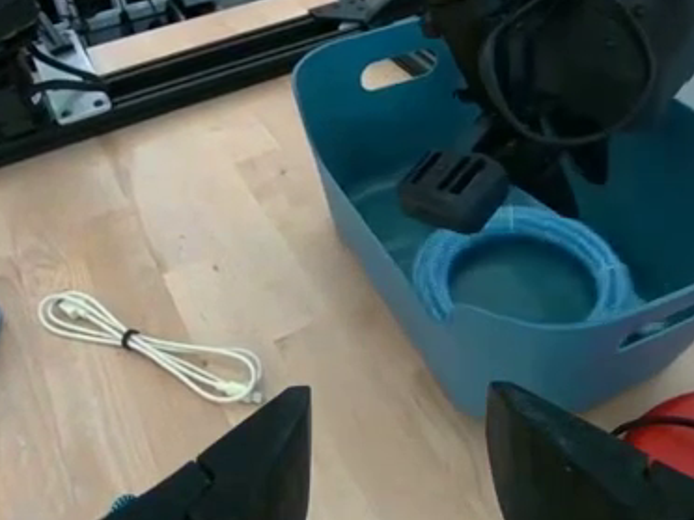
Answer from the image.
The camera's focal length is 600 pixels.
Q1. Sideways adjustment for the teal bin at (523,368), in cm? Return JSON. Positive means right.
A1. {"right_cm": 7.3}

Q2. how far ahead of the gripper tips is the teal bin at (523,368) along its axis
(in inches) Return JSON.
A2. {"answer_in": 5.9}

